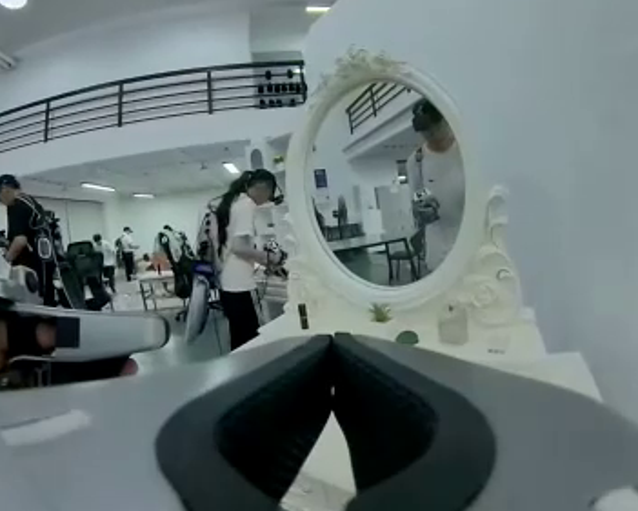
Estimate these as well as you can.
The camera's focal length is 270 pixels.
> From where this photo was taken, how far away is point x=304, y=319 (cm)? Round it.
80
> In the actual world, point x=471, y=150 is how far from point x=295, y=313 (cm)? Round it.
66
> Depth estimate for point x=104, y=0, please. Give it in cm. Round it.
280
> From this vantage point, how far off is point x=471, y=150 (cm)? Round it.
53
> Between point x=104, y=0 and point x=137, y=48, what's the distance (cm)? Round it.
117
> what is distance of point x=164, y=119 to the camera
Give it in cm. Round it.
364
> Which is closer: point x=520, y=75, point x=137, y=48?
point x=520, y=75
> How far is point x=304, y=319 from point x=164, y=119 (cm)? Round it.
434
